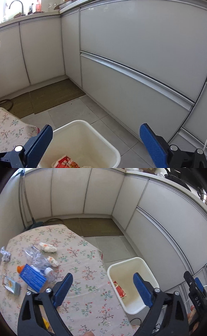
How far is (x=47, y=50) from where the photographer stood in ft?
2.962

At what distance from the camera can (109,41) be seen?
48.5 cm

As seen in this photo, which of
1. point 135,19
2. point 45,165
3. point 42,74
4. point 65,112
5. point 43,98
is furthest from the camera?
point 42,74

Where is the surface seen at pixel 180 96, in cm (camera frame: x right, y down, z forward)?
(25.3, 3.2, 28.5)

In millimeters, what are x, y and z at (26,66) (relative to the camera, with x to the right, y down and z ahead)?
(-705, -190, 820)

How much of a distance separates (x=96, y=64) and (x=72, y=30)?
1.258 feet

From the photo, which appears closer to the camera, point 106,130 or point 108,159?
point 108,159

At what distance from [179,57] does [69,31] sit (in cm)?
78.8

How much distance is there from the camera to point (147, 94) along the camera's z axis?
401 mm

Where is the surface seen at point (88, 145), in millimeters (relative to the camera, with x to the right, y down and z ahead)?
(-63, 264, 409)

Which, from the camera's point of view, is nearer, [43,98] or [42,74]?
[43,98]

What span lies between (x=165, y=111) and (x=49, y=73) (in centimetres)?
105.5

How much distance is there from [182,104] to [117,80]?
0.317 m

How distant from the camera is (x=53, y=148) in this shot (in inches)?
12.66

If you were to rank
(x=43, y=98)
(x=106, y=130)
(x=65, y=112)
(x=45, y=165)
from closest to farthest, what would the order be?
(x=45, y=165)
(x=106, y=130)
(x=65, y=112)
(x=43, y=98)

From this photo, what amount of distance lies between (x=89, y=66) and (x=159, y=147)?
66.1 centimetres

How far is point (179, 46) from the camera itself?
25.2cm

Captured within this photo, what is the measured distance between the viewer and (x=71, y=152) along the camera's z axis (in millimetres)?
391

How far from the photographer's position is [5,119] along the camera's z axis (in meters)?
0.324

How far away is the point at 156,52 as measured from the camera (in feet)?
1.063

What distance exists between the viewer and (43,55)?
892 millimetres

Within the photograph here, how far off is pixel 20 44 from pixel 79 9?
1.937 ft

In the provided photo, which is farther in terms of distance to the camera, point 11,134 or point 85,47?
point 85,47
